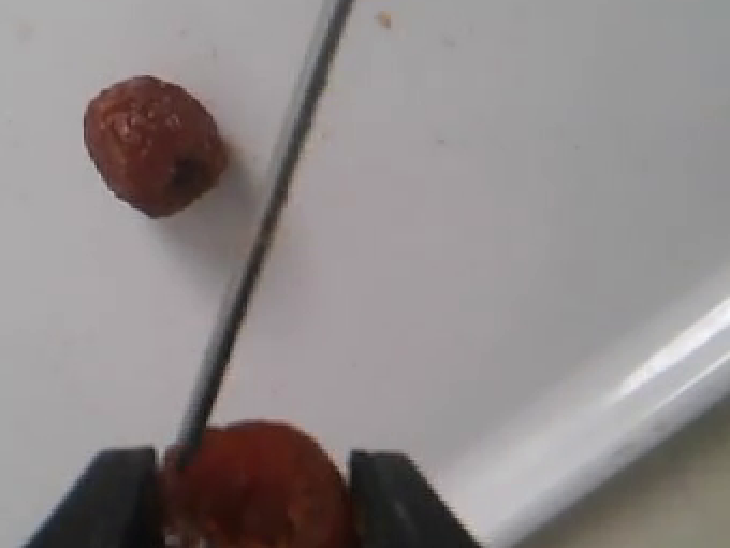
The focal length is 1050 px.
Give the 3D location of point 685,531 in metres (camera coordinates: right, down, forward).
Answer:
(0.067, 0.055, 0.237)

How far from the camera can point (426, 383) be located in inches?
9.06

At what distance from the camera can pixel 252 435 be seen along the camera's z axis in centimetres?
11.1

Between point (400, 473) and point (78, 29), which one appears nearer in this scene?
point (400, 473)

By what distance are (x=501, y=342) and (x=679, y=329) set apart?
36mm

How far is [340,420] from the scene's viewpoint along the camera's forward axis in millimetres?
232

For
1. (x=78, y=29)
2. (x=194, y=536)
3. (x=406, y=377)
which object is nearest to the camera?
(x=194, y=536)

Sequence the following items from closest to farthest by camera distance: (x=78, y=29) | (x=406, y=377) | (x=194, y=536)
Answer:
(x=194, y=536) < (x=78, y=29) < (x=406, y=377)

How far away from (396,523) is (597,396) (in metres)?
0.137

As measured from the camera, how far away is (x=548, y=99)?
215 millimetres

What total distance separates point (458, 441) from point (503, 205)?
0.053m

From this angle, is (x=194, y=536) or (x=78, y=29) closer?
(x=194, y=536)

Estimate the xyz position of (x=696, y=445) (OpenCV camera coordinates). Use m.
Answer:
(0.069, 0.036, 0.232)

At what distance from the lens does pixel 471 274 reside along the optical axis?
0.224m

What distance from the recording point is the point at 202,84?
213 mm

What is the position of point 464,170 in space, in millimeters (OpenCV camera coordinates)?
(20, -21, 218)

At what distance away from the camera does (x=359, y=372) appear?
22.9cm

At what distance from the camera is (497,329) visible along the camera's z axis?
0.746 feet

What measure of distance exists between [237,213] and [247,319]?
23 millimetres

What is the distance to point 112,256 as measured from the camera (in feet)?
0.729

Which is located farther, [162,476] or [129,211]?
[129,211]

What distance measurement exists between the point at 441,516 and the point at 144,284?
137mm

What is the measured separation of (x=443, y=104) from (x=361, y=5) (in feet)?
0.084
